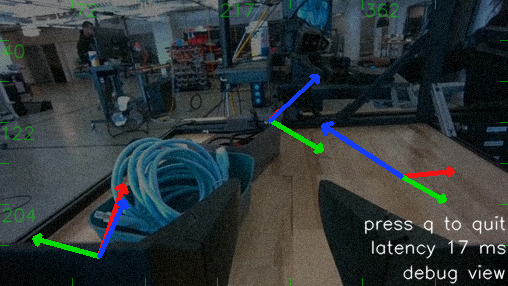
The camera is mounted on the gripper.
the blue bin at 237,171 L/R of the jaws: Left
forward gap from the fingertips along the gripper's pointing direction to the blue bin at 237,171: 25.3 cm
